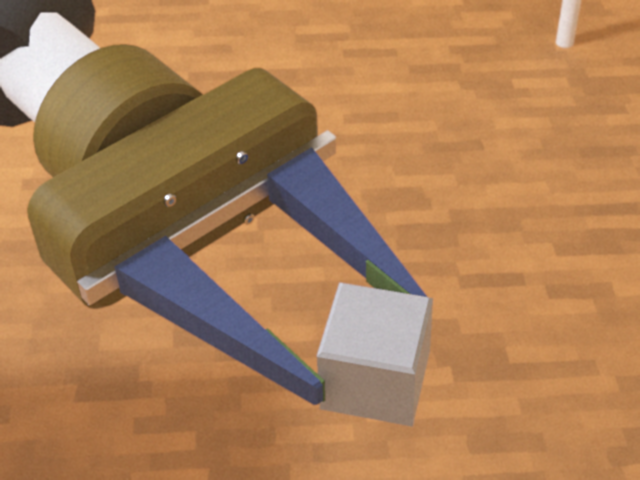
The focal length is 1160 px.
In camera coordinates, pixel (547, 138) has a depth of one thousand seven hundred three millimetres.
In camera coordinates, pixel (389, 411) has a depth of three hundred ninety-four millimetres.
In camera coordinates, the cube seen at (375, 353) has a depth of three hundred eighty millimetres.
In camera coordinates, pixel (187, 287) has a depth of four hundred fourteen millimetres.
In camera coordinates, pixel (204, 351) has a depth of one thousand three hundred seventy-five millimetres.
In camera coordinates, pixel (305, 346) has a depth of one thousand three hundred eighty-three millimetres.
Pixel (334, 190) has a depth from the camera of four hundred forty-five millimetres.
